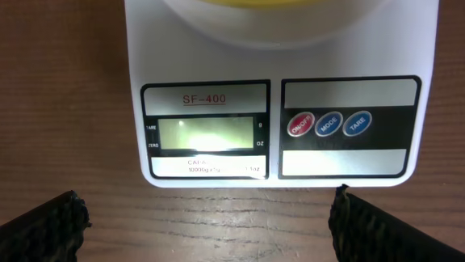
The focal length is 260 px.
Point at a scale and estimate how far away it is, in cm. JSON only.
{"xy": [300, 116], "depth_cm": 13.7}
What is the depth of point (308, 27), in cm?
12.0
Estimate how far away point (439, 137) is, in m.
0.151
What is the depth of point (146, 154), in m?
0.149
